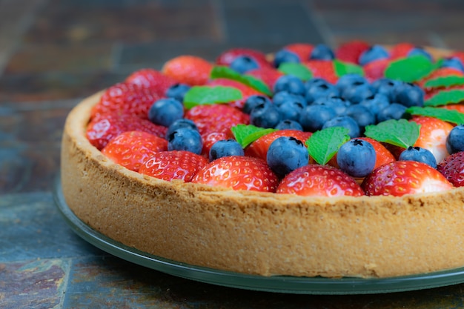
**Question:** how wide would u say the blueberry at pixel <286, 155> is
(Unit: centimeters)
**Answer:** 1.5

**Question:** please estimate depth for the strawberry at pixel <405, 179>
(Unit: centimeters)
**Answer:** 38.5

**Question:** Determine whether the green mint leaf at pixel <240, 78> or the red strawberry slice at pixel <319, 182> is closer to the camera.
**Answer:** red strawberry slice

